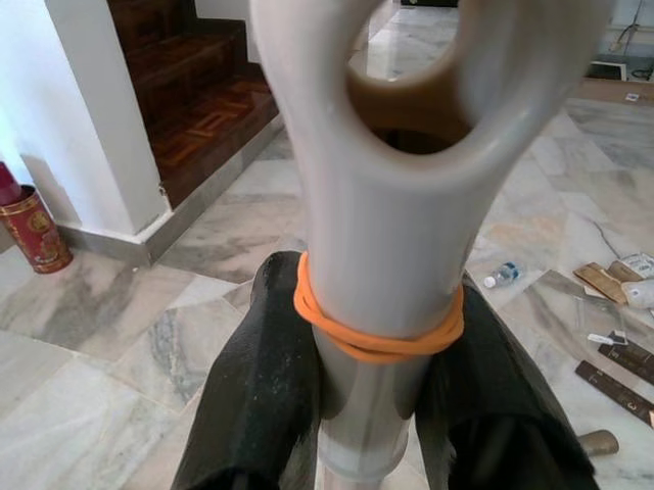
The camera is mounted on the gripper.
the depth at the spot at (x=588, y=270)?
=> 1.162 metres
Which is nearest the camera out of the spot at (x=81, y=328) and the spot at (x=306, y=303)?
=> the spot at (x=306, y=303)
Depth reading at the spot at (x=214, y=291)?
=> 1.113 metres
How long would a straight line from the spot at (x=306, y=303) to the spot at (x=588, y=270) be?
=> 1.315 metres
